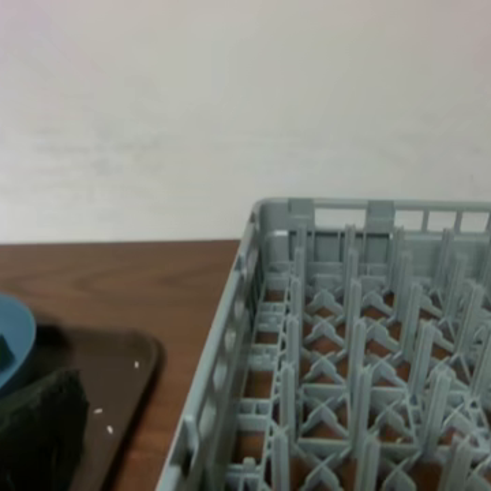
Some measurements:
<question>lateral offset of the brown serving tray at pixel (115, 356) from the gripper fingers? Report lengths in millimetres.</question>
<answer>left: 181 millimetres</answer>
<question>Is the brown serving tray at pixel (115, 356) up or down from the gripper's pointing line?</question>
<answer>down</answer>
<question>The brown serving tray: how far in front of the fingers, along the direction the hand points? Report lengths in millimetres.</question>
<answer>roughly 280 millimetres</answer>
